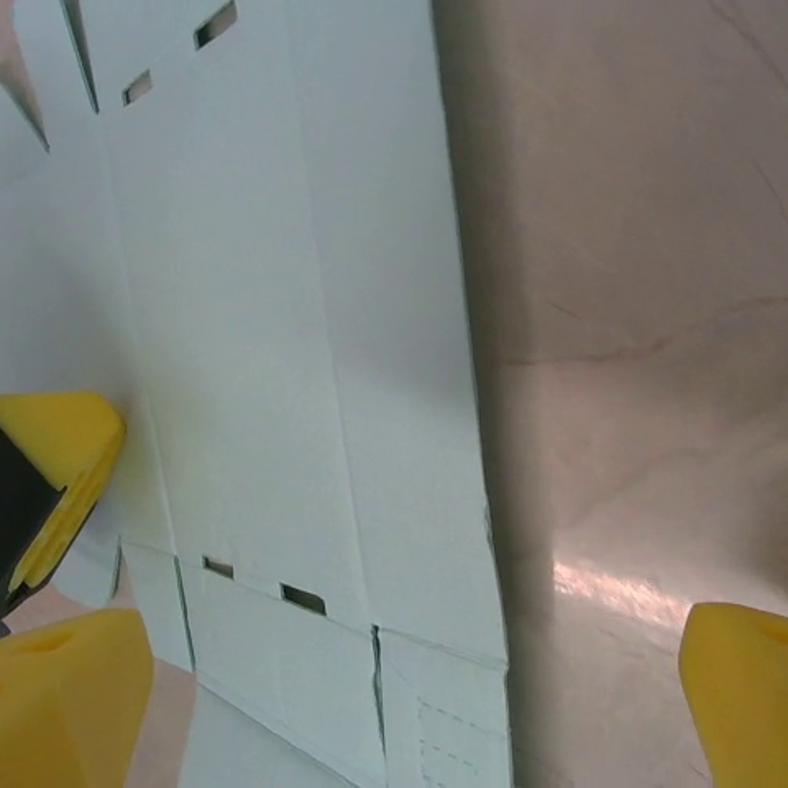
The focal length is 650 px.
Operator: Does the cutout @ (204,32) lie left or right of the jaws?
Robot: Left.
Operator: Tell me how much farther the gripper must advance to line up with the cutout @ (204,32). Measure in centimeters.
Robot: 12.3 centimeters.
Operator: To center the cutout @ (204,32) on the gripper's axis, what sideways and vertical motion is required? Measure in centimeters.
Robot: Left by 5.4 centimeters, up by 8.4 centimeters.
